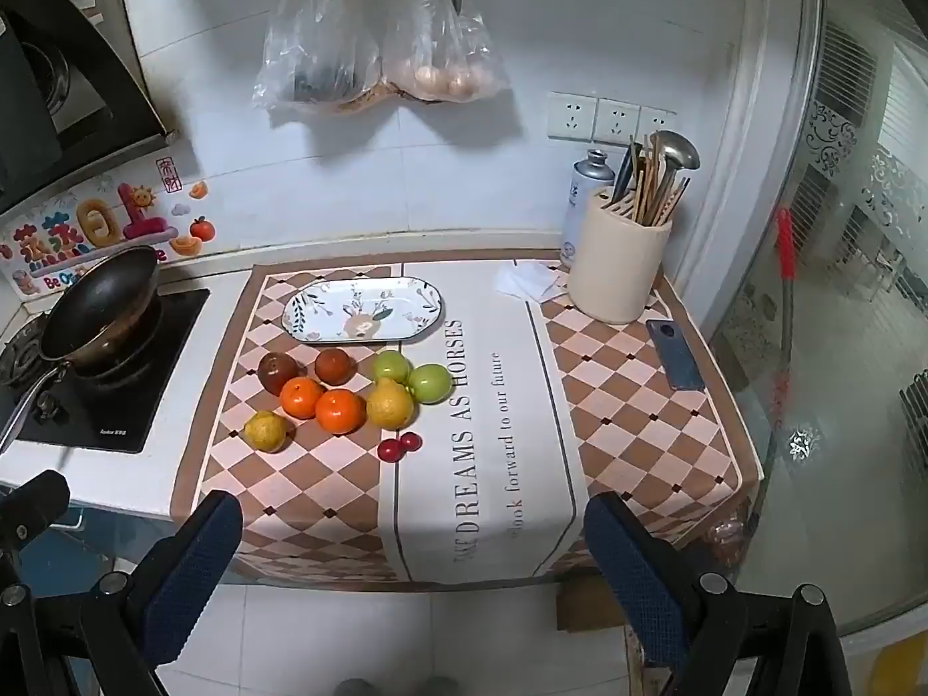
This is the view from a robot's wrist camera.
**Question:** The black wok vs the green fruit at [432, 381], which is nearer the lens? Reply in plain English.
**Answer:** the green fruit

**Question:** Distance of the oval plate from the lens, in centimeters? No need to be exact. Reply in plain English.
**Answer:** That's 72 cm.

**Question:** Next: overall length of the oval plate. I need it in centimeters. No need to be exact. Reply in plain English.
**Answer:** I make the oval plate about 28 cm.

